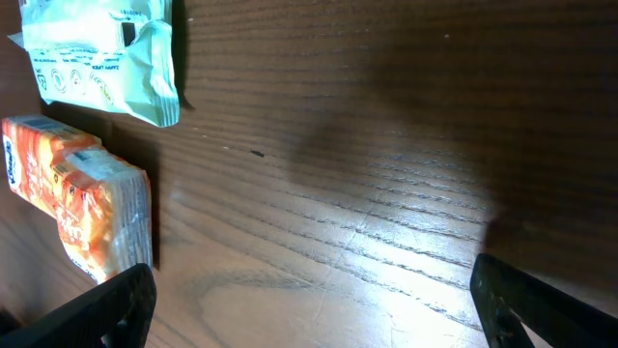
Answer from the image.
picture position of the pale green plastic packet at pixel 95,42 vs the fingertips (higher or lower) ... higher
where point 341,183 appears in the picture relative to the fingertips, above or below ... above
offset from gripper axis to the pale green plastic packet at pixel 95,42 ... left 9 centimeters, then up 7 centimeters
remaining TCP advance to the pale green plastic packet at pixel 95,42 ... 7 centimeters
